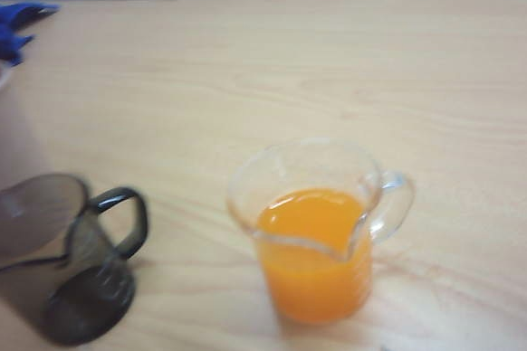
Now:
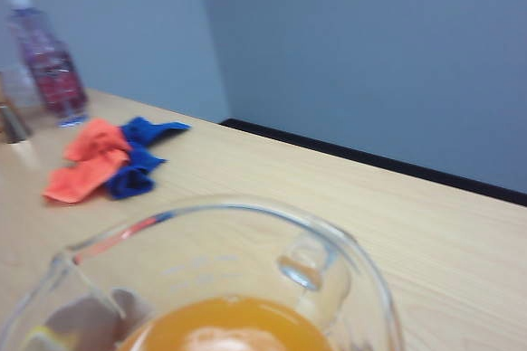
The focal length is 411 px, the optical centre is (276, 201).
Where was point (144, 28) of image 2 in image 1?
out of view
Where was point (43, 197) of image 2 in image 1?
out of view
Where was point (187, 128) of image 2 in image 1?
[54, 8]
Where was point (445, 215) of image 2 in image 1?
[332, 17]
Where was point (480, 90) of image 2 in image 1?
out of view
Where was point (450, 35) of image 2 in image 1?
out of view
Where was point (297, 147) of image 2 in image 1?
[179, 0]
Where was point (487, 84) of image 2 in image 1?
out of view
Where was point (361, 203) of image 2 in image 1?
[251, 25]
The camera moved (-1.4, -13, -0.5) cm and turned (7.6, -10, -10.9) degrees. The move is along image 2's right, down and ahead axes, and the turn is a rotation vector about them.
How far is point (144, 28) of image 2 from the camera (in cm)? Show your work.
Match in image 1: out of view, so can't triangulate
Depth by eye ≈ 211.4 cm
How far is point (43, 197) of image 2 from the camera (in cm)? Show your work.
Match in image 1: out of view, so can't triangulate
Depth by eye ≈ 59.8 cm
